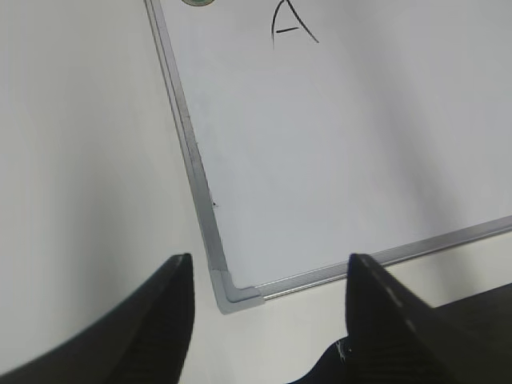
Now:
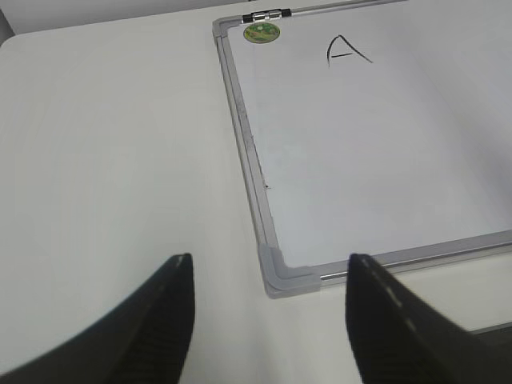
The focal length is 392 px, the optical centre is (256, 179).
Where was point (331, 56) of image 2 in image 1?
[276, 31]
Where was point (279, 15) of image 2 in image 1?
out of view
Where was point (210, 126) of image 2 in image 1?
[150, 127]
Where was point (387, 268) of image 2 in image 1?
[319, 284]
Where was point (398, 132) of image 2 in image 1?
[338, 137]
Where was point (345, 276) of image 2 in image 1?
[284, 294]
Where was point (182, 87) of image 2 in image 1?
[112, 71]
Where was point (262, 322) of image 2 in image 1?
[216, 339]
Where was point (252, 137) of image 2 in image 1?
[196, 144]
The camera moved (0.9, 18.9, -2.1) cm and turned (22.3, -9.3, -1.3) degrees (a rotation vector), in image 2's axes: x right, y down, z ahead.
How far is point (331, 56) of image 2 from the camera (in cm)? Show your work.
Same point in image 1: (276, 31)
Lens distortion: small
Without the rotation = (276, 31) rotated by (-22.3, 9.3, 1.3) degrees = (340, 190)
Disparity in y = 190 - 56 = 134 px
Pixels from centre = 190 - 179 = 11 px
Depth = (focal length * move down - pixels from centre * move ahead) / disparity = (392 * 18.9 - 11 * (-2.1)) / 134 = (7408.8 - (-23.1)) / 134 = 7431.9 / 134 = 55.5 cm
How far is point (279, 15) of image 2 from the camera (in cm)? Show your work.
Same point in image 1: out of view, so can't triangulate
Estimated depth ~ 61.9 cm
